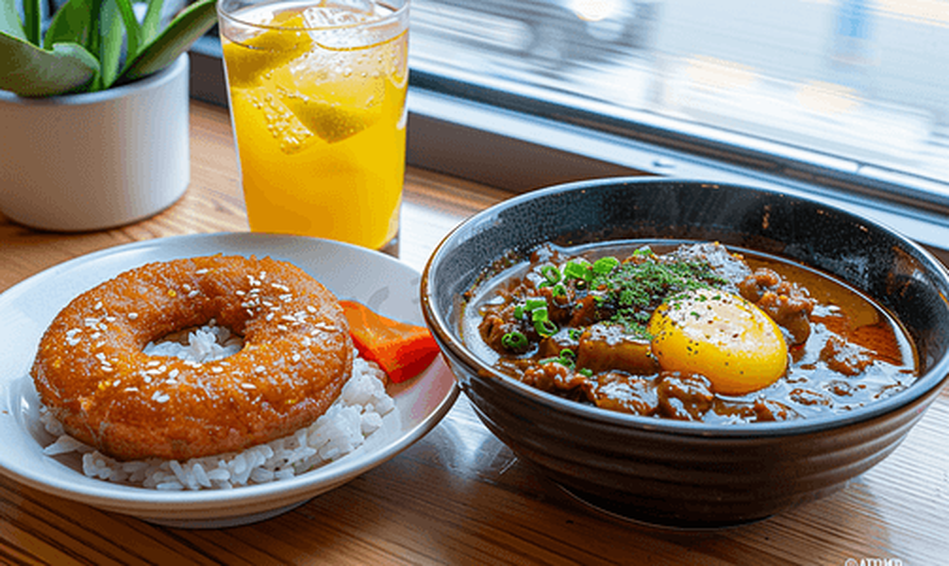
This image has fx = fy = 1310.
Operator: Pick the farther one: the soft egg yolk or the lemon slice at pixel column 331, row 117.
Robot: the lemon slice
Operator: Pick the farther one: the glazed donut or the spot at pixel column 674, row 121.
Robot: the spot at pixel column 674, row 121
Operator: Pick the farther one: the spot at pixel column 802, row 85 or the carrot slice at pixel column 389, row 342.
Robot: the spot at pixel column 802, row 85
